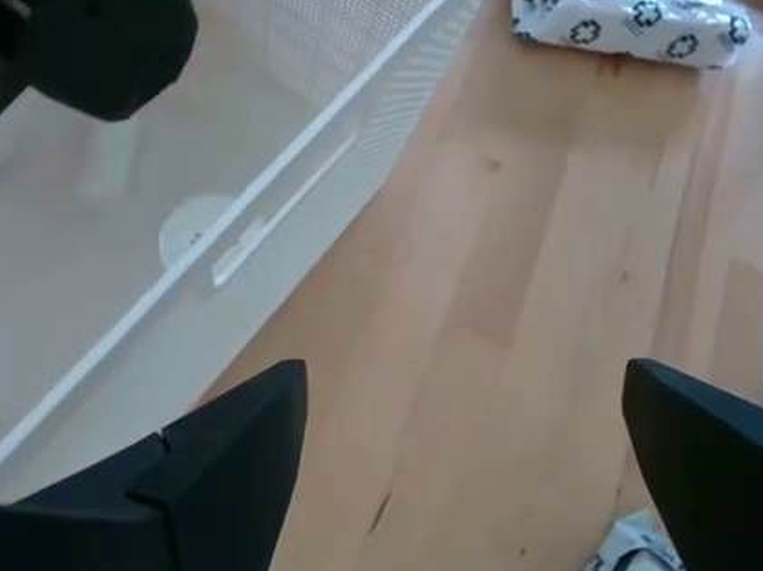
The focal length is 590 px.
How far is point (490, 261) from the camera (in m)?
0.397
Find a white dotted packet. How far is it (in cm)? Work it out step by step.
Position in the image: (601, 0)
Edges: (513, 8), (734, 8)
Size in the image = 734 − 513 = 221 px
Physical size ≈ 16.7 cm
Distance from the camera = focal length × physical size / size in the image = 590 × 16.7 / 221 = 44.6 cm
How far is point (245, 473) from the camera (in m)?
0.077
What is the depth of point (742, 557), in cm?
7.4
